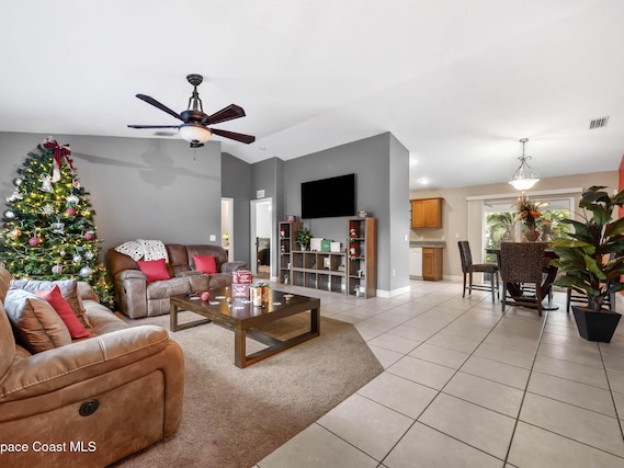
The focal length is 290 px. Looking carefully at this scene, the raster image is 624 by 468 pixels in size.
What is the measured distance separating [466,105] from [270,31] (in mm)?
2920

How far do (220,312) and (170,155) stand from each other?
384 centimetres

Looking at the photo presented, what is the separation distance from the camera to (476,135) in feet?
16.0

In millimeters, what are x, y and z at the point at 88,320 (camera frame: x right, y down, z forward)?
(-1709, 659, 2133)

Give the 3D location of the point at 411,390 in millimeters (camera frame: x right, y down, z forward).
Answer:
(683, 1081, 2041)

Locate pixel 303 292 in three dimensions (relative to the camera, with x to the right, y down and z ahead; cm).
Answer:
(-18, 111, 554)

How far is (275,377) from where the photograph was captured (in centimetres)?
219

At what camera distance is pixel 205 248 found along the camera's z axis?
5130 mm

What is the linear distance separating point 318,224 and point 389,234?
5.33ft

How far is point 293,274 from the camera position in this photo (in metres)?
6.32

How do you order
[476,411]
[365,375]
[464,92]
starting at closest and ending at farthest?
[476,411] < [365,375] < [464,92]

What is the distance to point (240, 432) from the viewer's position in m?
1.57

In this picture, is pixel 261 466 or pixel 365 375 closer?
pixel 261 466

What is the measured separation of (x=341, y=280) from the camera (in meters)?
5.75

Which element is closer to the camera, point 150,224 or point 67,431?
point 67,431

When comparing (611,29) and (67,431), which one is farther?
(611,29)

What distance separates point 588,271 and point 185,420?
379 centimetres

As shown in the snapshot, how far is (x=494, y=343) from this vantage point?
2976 millimetres

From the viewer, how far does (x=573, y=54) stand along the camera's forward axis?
10.0 ft

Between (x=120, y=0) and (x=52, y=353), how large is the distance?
95.8 inches

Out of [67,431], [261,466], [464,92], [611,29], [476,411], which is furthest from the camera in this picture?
[464,92]

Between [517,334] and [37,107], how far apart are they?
6.28 m

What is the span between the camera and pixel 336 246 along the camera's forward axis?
18.7ft
